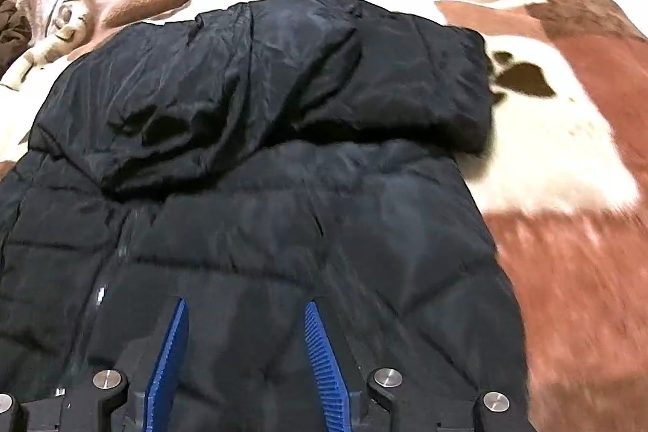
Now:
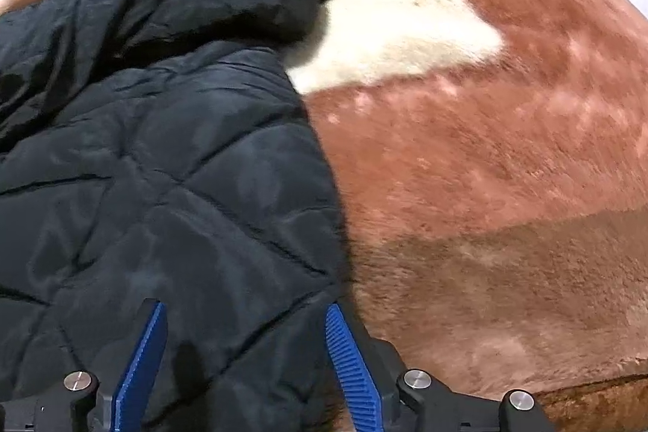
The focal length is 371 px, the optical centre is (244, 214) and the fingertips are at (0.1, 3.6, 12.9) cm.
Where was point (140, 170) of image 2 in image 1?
[347, 288]
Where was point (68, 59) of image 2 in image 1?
[242, 118]
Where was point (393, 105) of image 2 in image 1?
[551, 248]
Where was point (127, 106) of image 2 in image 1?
[314, 198]
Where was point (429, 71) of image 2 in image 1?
[577, 212]
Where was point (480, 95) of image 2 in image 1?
[615, 248]
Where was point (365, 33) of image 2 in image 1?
[530, 159]
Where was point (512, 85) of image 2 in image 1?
[639, 240]
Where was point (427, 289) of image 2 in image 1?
[557, 427]
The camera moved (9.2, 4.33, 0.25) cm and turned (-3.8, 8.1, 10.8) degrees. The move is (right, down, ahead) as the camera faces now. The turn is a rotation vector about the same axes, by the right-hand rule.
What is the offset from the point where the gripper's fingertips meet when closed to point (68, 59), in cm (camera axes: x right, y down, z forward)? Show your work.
Same point in image 1: (242, 118)
Lens distortion: too large to triangulate
Estimated depth ~ 27.0 cm
Right of the camera ~ -15.0 cm
Down from the camera ~ -13.2 cm
Offset = (right, down, depth) - fingertips = (-15.0, -13.2, 27.0) - (0.1, 3.6, 12.9) = (-15.1, -16.8, 14.1) cm
Between the fingers? no
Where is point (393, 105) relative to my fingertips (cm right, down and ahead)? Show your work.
Same point in image 1: (551, 248)
Lens distortion: too large to triangulate
Estimated depth ~ 22.8 cm
Right of the camera ~ 10.0 cm
Down from the camera ~ -7.3 cm
Offset = (right, down, depth) - fingertips = (10.0, -7.3, 22.8) - (0.1, 3.6, 12.9) = (9.9, -10.9, 9.9) cm
Between the fingers? no
